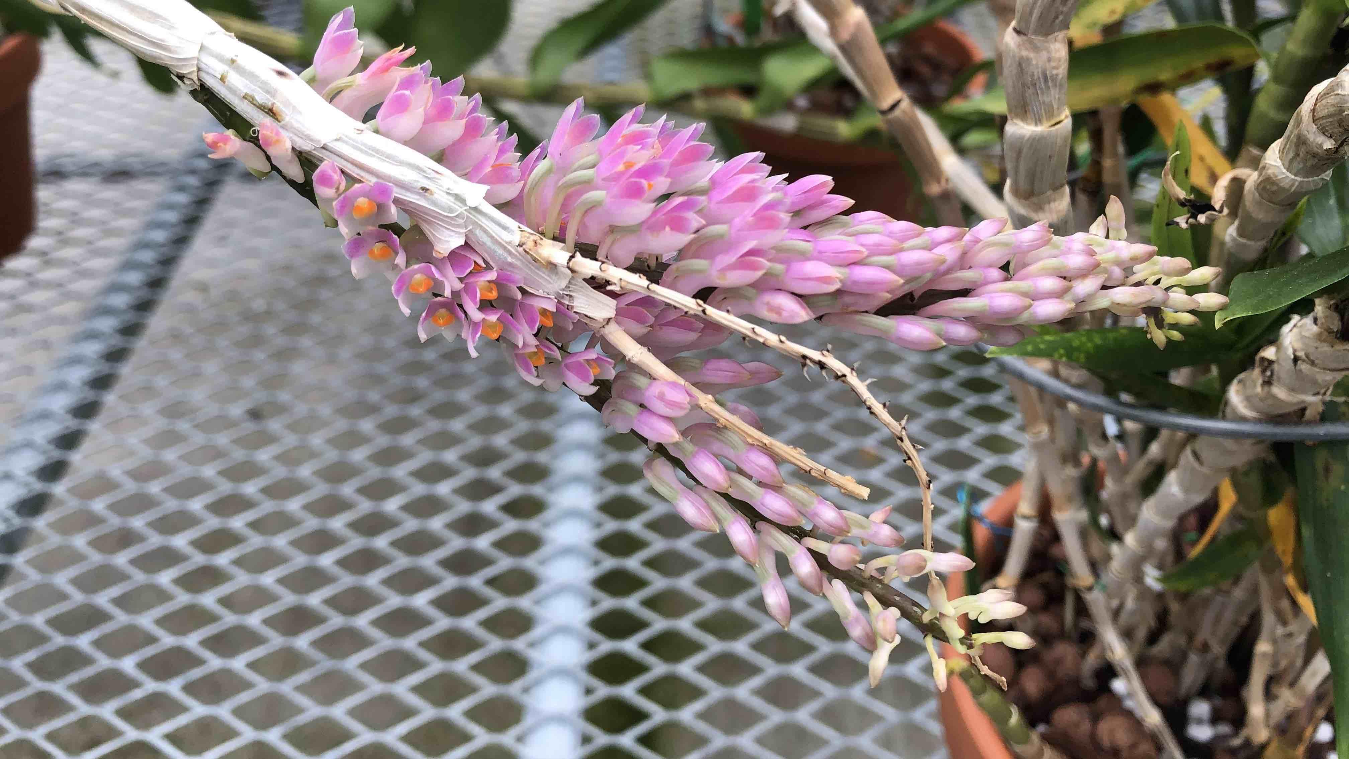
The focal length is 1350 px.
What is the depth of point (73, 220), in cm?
76.3
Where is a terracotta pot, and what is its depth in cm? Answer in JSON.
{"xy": [864, 160], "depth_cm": 69.7}
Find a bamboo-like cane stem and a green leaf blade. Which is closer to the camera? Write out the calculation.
Bamboo-like cane stem: at (1261, 657), depth ~ 42.2 cm
Green leaf blade: at (1124, 350), depth ~ 32.8 cm
Depths: 32.8 < 42.2
Closer: green leaf blade
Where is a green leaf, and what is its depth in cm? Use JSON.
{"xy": [1140, 65], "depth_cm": 36.9}
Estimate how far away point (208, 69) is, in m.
0.24
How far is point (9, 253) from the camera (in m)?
0.72
